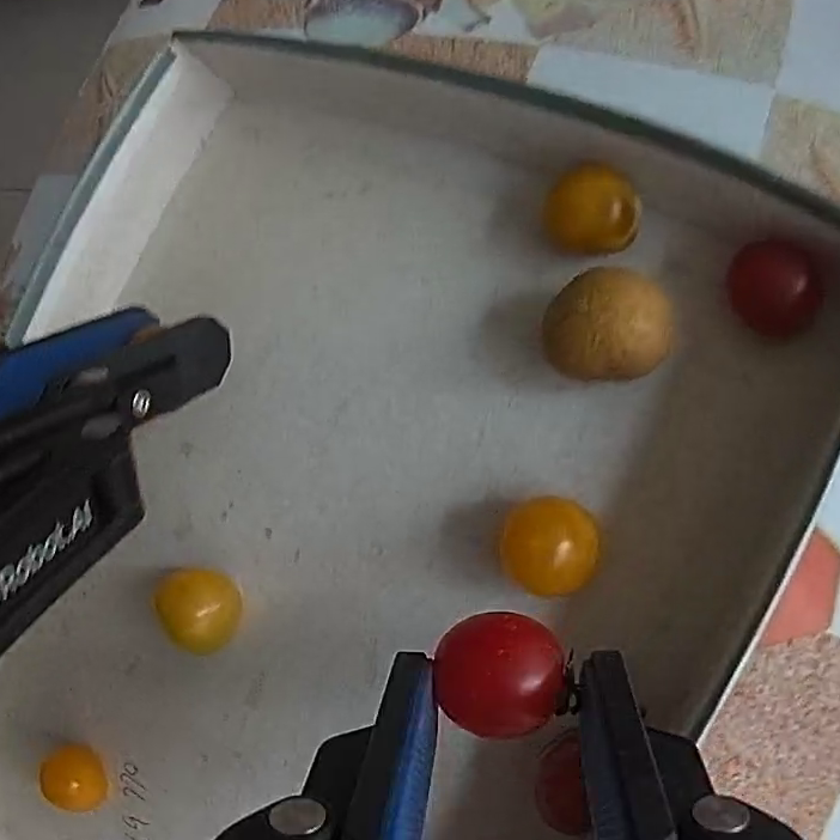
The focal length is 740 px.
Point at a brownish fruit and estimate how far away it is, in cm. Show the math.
Pixel: (612, 321)
Edges: (543, 323), (673, 323)
Size in the image = 673 − 543 = 130 px
Physical size ≈ 2.6 cm
Depth = focal length × physical size / size in the image = 740 × 2.6 / 130 = 14.8 cm
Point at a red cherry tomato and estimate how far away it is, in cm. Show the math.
Pixel: (498, 661)
Edges: (499, 612), (499, 737)
Size in the image = 737 − 612 = 125 px
Physical size ≈ 2.2 cm
Depth = focal length × physical size / size in the image = 740 × 2.2 / 125 = 13.0 cm
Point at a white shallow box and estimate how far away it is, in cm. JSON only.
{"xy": [352, 207], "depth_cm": 18.4}
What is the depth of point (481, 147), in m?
0.17
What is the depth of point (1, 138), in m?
1.03
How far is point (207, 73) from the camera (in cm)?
18.7
